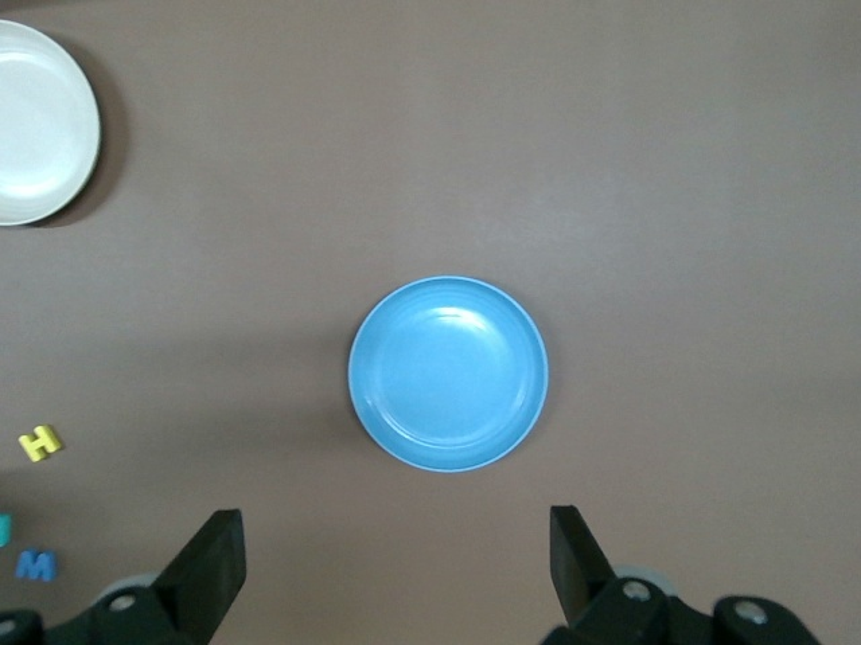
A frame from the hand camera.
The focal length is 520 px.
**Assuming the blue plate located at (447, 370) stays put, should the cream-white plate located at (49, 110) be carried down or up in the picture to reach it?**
Down.

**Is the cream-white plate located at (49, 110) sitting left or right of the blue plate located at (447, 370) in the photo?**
Left.

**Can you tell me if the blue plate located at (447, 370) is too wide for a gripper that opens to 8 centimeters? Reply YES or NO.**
YES.

